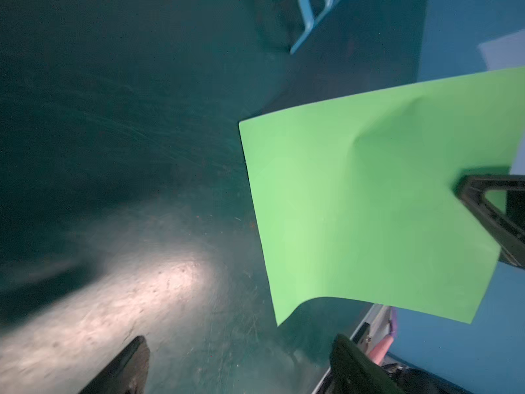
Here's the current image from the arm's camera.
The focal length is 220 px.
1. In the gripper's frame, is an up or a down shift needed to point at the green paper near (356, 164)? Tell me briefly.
You'd move up.
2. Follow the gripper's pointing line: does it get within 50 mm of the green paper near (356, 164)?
No
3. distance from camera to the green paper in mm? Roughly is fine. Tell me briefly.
Roughly 183 mm.
